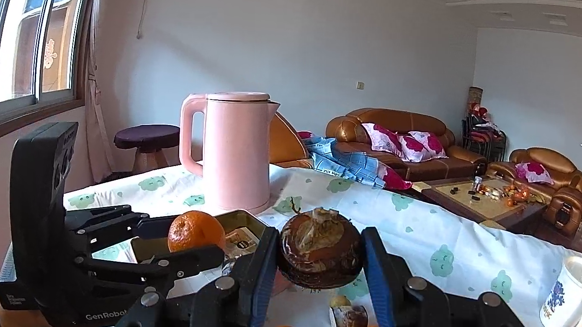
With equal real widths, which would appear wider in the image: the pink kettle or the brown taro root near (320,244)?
the brown taro root
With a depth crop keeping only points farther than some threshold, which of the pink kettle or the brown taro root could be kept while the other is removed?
the pink kettle
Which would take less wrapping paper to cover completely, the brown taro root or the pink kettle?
the brown taro root
